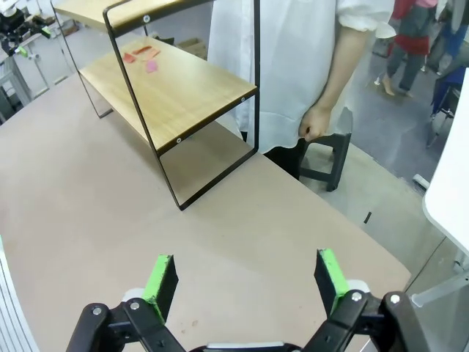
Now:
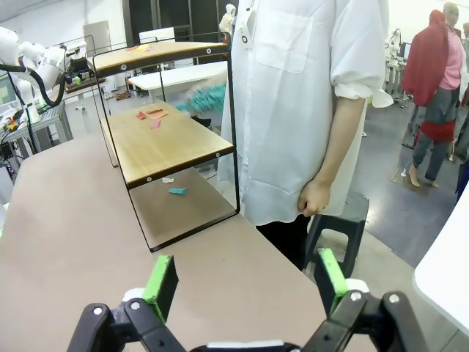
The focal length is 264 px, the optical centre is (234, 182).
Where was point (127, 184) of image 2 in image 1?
[157, 151]
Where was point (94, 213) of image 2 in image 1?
[99, 177]
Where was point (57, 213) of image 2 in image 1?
[55, 188]
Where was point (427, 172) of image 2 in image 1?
[401, 82]
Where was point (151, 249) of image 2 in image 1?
[180, 207]
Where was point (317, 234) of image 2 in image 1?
[304, 147]
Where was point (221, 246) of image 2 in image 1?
[251, 189]
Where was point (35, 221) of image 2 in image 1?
[33, 204]
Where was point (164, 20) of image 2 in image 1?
out of view
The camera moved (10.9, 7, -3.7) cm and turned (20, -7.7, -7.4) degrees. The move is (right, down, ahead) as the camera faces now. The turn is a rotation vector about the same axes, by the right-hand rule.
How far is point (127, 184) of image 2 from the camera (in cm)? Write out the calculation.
Same point in image 1: (157, 151)
Lens distortion: too large to triangulate
Estimated depth ~ 39.6 cm
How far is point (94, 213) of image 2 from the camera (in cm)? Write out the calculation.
Same point in image 1: (99, 177)
Lens distortion: too large to triangulate
Estimated depth ~ 59.0 cm
